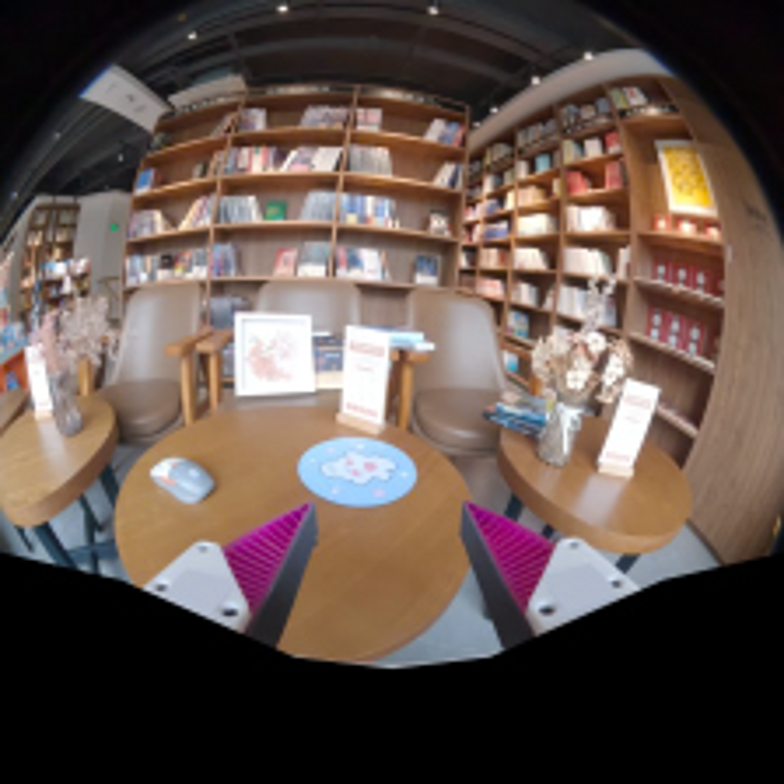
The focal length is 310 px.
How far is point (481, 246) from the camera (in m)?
3.556
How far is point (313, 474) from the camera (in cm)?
48.1
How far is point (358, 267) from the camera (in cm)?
191.9
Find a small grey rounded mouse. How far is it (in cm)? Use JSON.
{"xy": [183, 477], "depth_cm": 36.7}
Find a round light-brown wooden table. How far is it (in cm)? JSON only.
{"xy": [351, 554], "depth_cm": 33.8}
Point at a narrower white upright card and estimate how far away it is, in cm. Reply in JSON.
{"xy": [365, 376], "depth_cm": 62.8}
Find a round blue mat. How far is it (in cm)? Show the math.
Location: (358, 470)
Opposite edges: (299, 472), (414, 472)
Apparent size = 414 − 299 = 115 px
True size ≈ 19.7 cm
Depth = focal length × true size ÷ apparent size = 310 × 19.7 ÷ 115 = 53.1 cm
